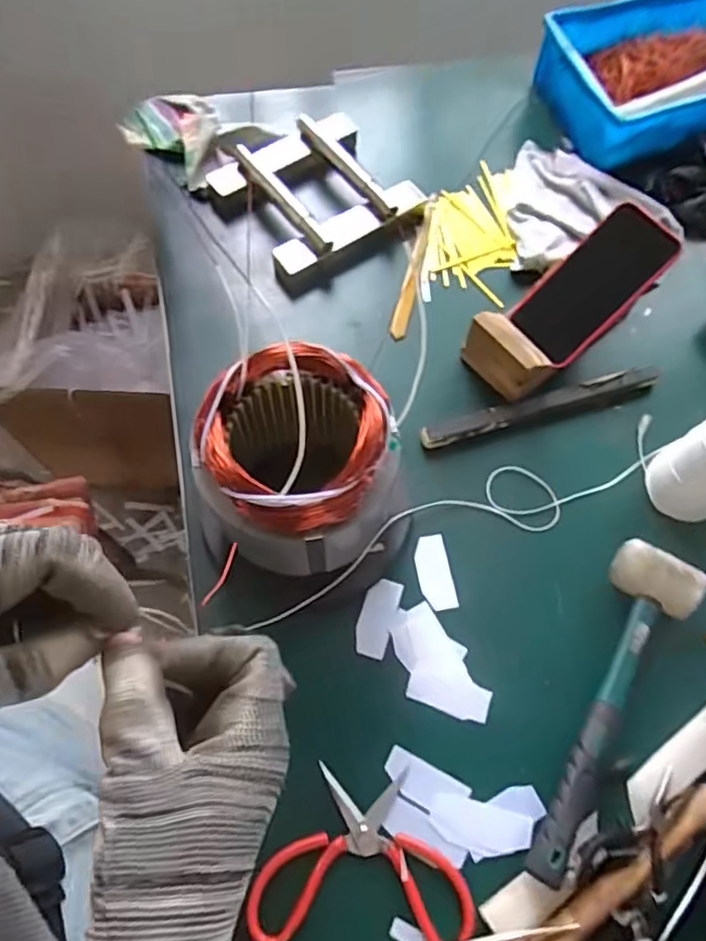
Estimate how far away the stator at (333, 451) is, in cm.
52.1
